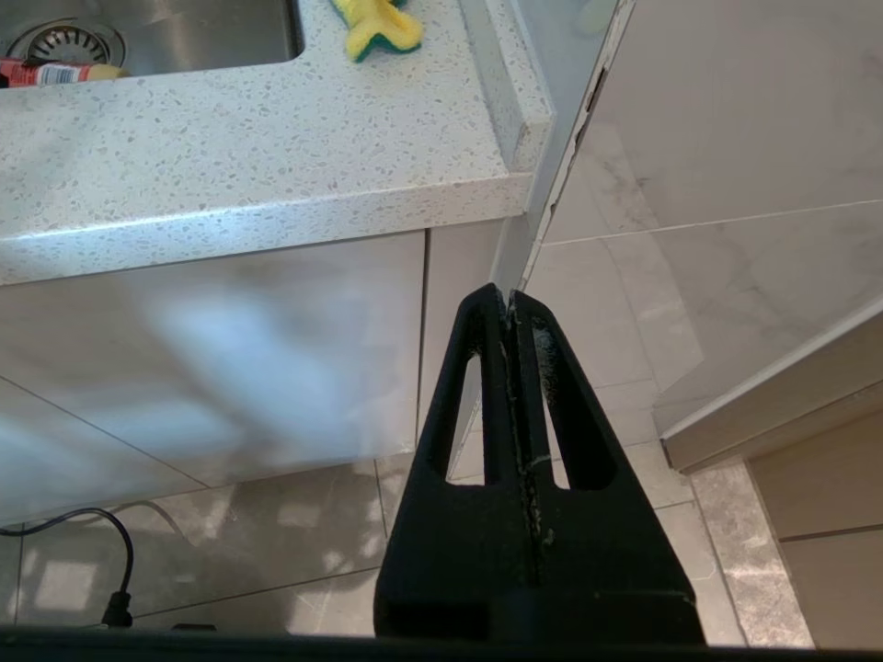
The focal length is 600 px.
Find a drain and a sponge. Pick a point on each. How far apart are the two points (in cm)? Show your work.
Drain: pixel (67, 39), depth ≈ 65.4 cm
Sponge: pixel (386, 30), depth ≈ 34.4 cm
Offset across the image ≈ 41.3 cm
Depth offset = 65.4 - 34.4 = 31.0 cm
Straight-line distance = √(offset across the image² + depth offset²) = √(41.3² + 31.0²) = 51.6 cm
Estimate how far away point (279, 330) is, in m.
0.484
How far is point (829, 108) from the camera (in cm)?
29.9
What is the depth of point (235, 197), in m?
0.313
